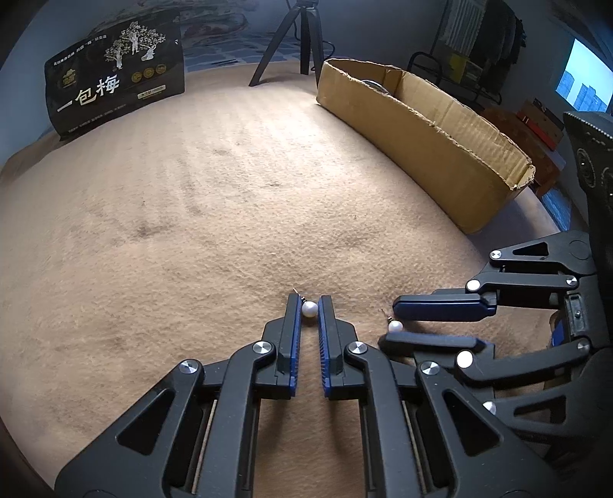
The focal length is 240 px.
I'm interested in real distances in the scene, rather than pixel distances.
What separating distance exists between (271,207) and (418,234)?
11.0 cm

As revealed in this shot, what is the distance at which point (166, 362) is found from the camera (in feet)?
0.306

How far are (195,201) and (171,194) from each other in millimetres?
23

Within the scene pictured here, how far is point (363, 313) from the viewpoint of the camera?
4.92 inches

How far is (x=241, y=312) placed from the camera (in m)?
0.116

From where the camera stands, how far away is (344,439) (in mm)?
84

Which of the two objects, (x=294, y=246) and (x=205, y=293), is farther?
(x=294, y=246)

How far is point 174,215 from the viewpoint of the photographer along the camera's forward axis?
0.477 feet

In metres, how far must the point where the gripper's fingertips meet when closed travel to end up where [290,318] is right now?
0.035

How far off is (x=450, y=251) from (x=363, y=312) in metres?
0.092

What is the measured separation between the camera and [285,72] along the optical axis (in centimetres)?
36.1

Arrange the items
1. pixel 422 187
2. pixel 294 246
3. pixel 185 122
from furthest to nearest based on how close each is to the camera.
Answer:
pixel 185 122 → pixel 422 187 → pixel 294 246

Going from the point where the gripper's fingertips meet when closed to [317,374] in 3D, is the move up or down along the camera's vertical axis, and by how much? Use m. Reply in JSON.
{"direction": "down", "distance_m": 0.031}

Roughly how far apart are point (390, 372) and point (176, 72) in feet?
1.378

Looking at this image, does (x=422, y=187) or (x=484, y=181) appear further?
(x=422, y=187)

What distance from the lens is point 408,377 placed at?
6.6cm

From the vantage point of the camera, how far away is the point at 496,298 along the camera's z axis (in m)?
0.089

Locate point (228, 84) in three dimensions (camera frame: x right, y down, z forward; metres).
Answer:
(-0.127, -0.254, 0.302)

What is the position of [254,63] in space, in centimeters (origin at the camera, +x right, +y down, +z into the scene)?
(-10.9, -37.1, 38.0)

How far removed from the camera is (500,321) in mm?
128

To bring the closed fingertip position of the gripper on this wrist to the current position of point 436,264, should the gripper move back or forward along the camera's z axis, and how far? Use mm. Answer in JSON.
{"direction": "forward", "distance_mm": 20}

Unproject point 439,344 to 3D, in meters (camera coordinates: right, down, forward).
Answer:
(0.059, 0.045, 0.085)

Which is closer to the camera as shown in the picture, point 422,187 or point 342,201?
point 342,201

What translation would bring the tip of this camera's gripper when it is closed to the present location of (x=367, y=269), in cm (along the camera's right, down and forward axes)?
(3.8, -1.8, 1.1)

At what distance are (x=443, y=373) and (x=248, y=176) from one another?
0.576ft

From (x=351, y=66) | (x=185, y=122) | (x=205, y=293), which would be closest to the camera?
(x=205, y=293)

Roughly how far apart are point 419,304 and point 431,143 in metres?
0.129
